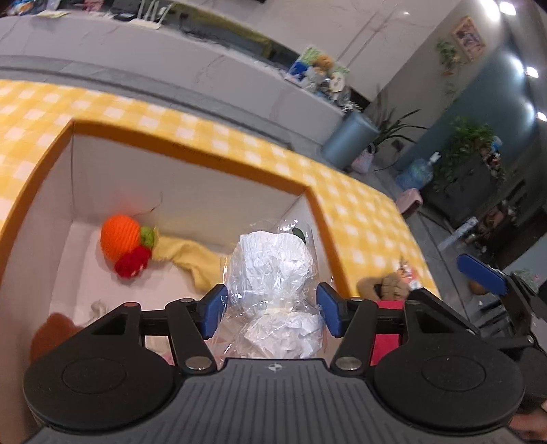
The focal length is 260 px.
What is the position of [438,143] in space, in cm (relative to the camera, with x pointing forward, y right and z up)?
(228.9, 179.1, 93.8)

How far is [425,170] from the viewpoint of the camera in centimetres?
232.6

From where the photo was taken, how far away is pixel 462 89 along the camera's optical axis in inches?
68.95

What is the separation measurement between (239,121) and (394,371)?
1546 mm

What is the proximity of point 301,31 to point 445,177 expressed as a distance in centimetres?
215.7

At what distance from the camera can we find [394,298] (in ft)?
1.127

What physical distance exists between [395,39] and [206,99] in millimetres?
1504

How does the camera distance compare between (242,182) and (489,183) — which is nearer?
(242,182)

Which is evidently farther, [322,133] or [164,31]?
[322,133]

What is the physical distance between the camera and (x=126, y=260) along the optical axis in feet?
0.598

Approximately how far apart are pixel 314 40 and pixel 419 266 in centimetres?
165.4

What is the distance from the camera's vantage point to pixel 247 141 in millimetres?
456

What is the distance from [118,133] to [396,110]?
7.923 ft

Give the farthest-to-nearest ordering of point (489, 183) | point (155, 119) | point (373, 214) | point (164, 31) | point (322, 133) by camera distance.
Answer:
point (489, 183)
point (322, 133)
point (164, 31)
point (373, 214)
point (155, 119)

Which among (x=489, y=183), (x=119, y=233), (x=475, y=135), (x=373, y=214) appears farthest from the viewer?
(x=489, y=183)

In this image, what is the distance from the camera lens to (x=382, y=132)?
190.4cm

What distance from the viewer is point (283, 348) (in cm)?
10.9

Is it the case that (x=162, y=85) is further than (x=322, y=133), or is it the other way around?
(x=322, y=133)

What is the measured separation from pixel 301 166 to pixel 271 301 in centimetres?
41.7

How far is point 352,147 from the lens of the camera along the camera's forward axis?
5.462ft

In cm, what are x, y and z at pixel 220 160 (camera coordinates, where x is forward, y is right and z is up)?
(18.7, -4.2, 5.2)

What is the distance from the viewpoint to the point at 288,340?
11.0 centimetres

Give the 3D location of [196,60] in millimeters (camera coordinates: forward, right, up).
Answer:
(1214, -468, 992)
